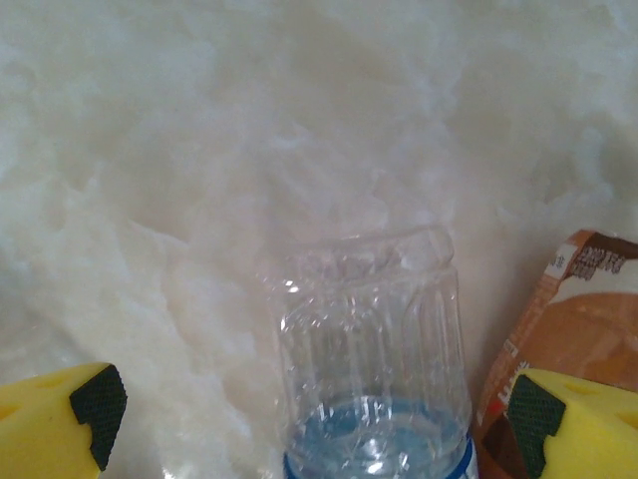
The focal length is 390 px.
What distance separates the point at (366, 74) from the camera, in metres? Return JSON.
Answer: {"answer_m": 0.161}
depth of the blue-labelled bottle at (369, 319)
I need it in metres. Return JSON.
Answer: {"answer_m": 0.165}
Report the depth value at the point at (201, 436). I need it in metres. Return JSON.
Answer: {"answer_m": 0.158}
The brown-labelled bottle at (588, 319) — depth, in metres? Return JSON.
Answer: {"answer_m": 0.128}
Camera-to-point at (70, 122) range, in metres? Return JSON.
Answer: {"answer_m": 0.146}
